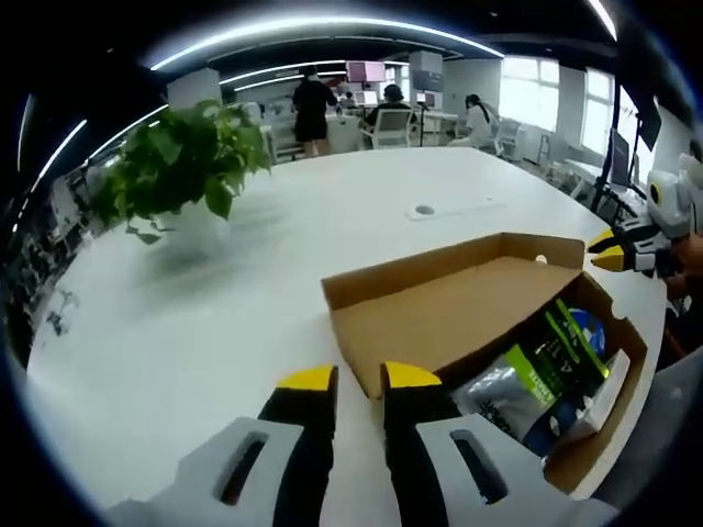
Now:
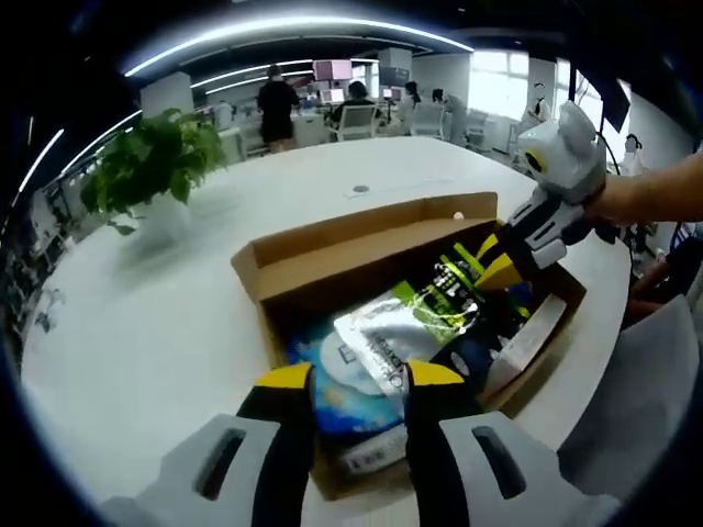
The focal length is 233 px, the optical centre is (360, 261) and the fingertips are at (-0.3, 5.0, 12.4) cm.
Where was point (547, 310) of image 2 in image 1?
[618, 367]
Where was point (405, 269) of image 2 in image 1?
[514, 334]
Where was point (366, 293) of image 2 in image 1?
[478, 359]
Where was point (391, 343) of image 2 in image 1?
[500, 408]
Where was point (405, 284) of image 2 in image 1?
[517, 349]
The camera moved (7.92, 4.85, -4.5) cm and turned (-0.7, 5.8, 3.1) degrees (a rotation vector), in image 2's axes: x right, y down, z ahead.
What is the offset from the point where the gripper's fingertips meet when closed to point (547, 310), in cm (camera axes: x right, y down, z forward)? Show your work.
Match in image 1: (618, 367)
Lens distortion: too large to triangulate
Depth ≈ 17.7 cm
Right of the camera ≈ 19.2 cm
Down from the camera ≈ 5.0 cm
Offset = (right, down, depth) − fingertips = (19.2, 5.0, 17.7) − (-0.3, 5.0, 12.4) = (19.5, 0.0, 5.3) cm
Between the fingers? no
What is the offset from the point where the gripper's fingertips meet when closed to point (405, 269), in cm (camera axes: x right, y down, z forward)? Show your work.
Match in image 1: (514, 334)
Lens distortion: too large to triangulate
Depth ≈ 22.6 cm
Right of the camera = (x − centre x) × depth / focal length = (405 − 360) × 22.6 / 233 = 4.4 cm
Down from the camera = (y − centre y) × depth / focal length = (269 − 261) × 22.6 / 233 = 0.8 cm
Offset = (right, down, depth) − fingertips = (4.4, 0.8, 22.6) − (-0.3, 5.0, 12.4) = (4.7, -4.2, 10.2) cm
Between the fingers? no
